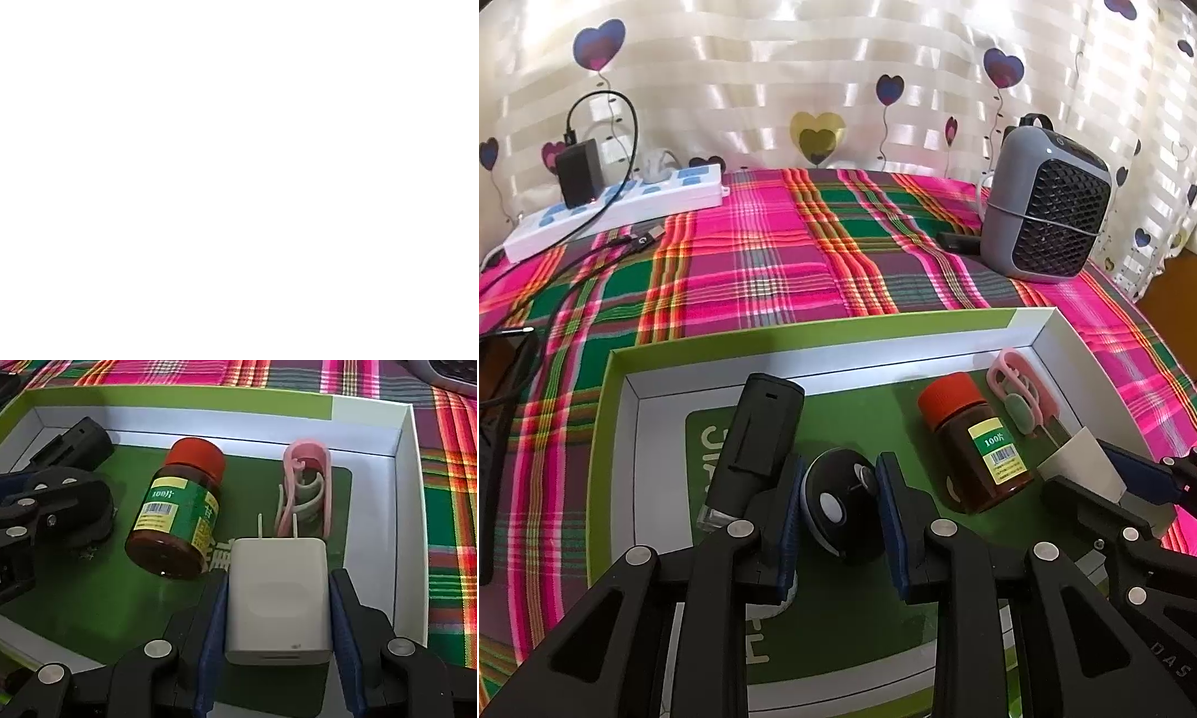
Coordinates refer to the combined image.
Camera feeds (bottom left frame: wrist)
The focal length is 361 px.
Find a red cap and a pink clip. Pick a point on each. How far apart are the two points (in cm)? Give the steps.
Red cap: at (197, 458), depth ≈ 14.8 cm
Pink clip: at (307, 483), depth ≈ 15.8 cm
Offset across the image ≈ 4.8 cm
Depth offset = 15.8 - 14.8 = 1.0 cm
Straight-line distance = √(offset across the image² + depth offset²) = √(4.8² + 1.0²) = 4.9 cm
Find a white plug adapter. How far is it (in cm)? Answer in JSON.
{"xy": [278, 600], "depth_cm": 10.7}
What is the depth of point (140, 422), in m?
0.196
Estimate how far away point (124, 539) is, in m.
0.156
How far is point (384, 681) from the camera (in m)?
0.070
